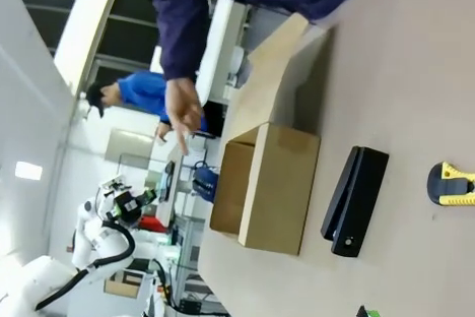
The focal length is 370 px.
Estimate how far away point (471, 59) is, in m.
0.27
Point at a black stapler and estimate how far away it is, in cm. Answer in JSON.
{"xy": [352, 204], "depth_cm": 38.9}
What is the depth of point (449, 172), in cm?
28.1
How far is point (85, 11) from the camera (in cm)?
532.9
